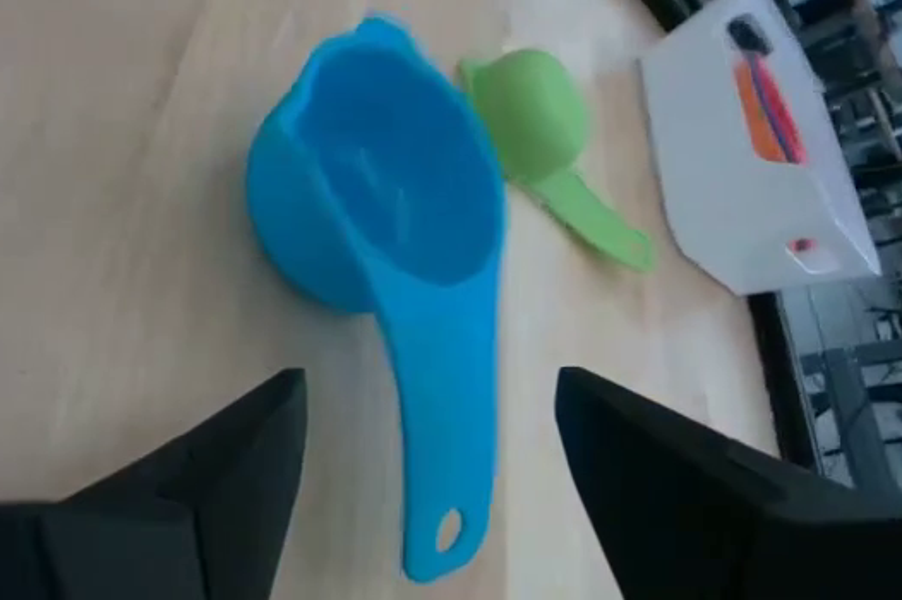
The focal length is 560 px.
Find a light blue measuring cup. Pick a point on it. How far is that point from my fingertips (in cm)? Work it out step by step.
Where the fingertips would meet: at (430, 389), depth ~ 10.9 cm
Light blue measuring cup: at (383, 189), depth ~ 17.5 cm
Ahead = object depth - fingertip depth = 17.5 - 10.9 = 6.6 cm
Right of the fingertips ~ -0.8 cm
Down from the fingertips ~ -5.2 cm
Total distance = sqrt(ahead**2 + right**2 + down**2) = sqrt(6.6**2 + (-0.8)**2 + (-5.2)**2) = 8.4 cm
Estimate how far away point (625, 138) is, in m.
0.351
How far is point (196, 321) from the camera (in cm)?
13.0
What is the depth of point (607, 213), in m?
0.279
